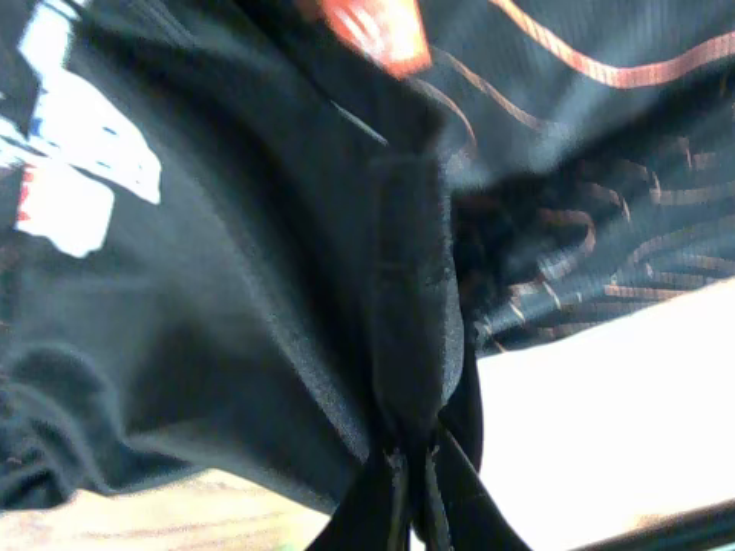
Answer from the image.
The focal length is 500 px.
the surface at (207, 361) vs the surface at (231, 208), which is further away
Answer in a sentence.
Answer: The surface at (207, 361) is the more distant one.
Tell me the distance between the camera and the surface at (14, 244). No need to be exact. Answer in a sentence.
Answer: It's about 0.17 m away.
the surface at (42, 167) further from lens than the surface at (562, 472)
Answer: nope
